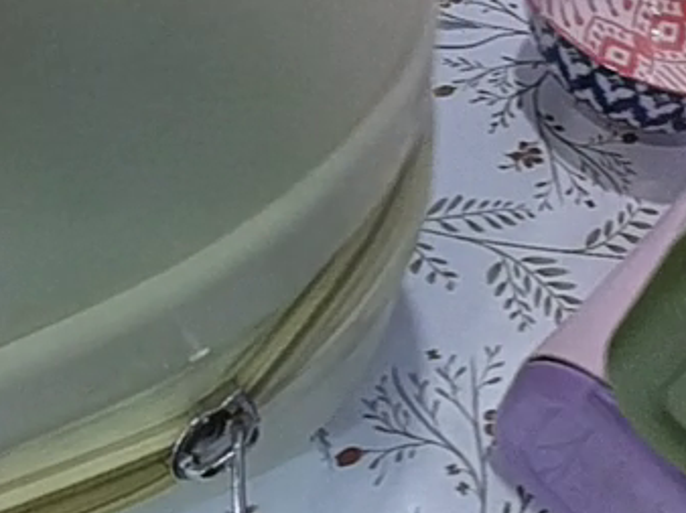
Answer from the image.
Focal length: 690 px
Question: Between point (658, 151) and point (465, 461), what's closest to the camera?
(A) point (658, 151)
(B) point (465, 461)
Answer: (B) point (465, 461)

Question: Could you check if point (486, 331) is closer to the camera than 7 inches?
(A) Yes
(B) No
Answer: (B) No

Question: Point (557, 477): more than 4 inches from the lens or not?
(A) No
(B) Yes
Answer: (B) Yes

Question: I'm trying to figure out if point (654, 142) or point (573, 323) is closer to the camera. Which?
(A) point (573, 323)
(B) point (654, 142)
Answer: (A) point (573, 323)

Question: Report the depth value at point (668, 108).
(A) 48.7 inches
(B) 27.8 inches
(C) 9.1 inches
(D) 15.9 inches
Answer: (C) 9.1 inches

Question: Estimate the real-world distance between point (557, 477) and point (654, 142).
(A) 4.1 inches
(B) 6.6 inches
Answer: (B) 6.6 inches

